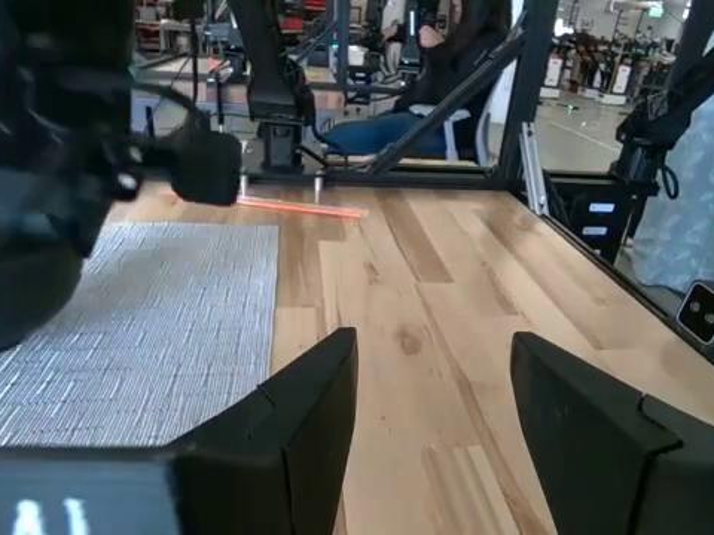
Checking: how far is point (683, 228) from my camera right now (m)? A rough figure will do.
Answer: 2.30 meters
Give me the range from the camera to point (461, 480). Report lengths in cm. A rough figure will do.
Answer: 28 centimeters
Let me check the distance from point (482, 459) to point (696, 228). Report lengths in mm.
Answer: 2512 millimeters
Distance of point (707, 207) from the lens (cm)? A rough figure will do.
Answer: 210 centimeters
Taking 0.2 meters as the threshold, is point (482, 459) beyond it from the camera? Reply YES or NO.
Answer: YES
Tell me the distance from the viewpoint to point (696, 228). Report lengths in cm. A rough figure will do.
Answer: 221 centimeters
